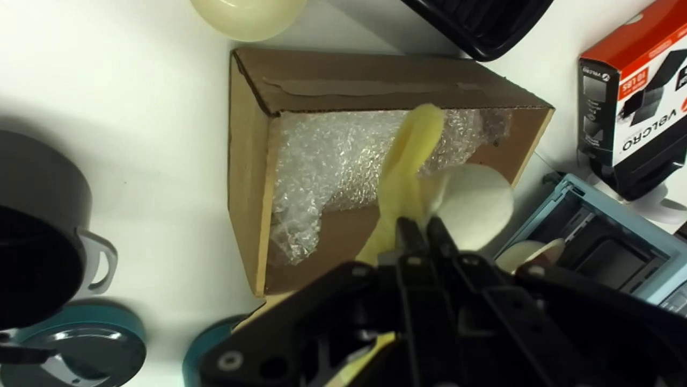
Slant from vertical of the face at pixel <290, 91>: 4 deg
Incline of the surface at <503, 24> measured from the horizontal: 72 deg
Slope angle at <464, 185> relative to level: 63 deg
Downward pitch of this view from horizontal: 47 deg
